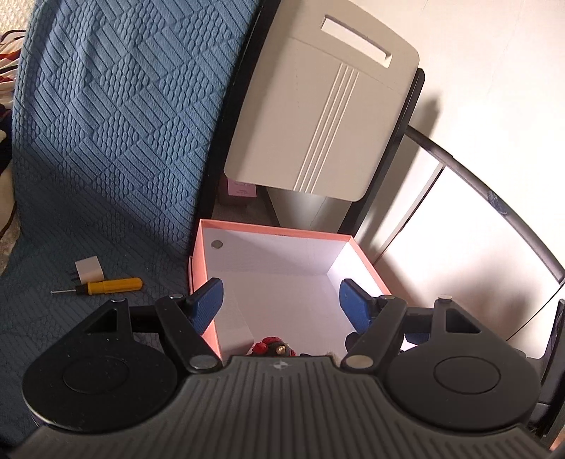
Question: What's the length of the vector from point 391,328 to the small white plug adapter at 89,269?
Answer: ~42.1 centimetres

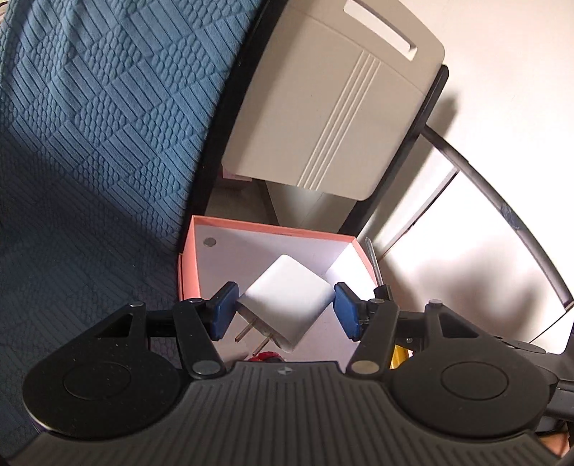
Question: What's the length of the vector from the blue quilted blanket at 100,143 to the white plug adapter at 287,302?
Answer: ~31.1 centimetres

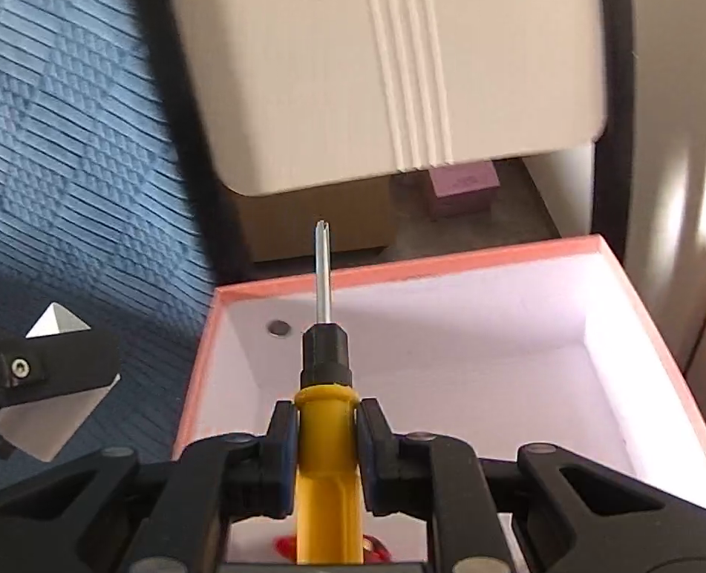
Question: What's the length of the vector from the small pink box at 461,185 to the yellow-handled screwdriver at 324,476?
Answer: ~119.1 centimetres

